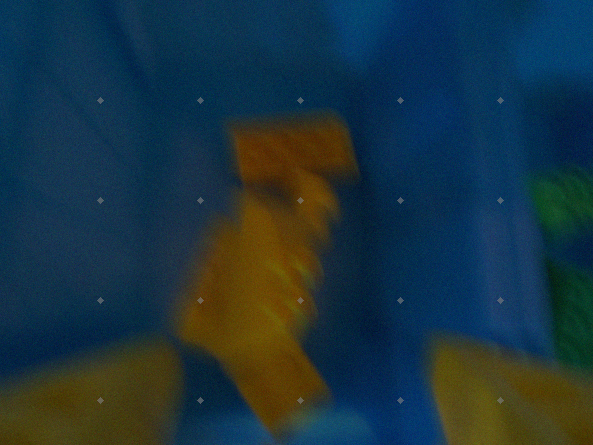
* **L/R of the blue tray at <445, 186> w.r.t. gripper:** right
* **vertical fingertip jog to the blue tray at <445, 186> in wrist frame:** 2.8 cm up
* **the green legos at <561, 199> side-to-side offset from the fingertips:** 14.6 cm to the right
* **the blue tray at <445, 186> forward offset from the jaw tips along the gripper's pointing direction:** 5.3 cm
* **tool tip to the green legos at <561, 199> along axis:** 12.0 cm
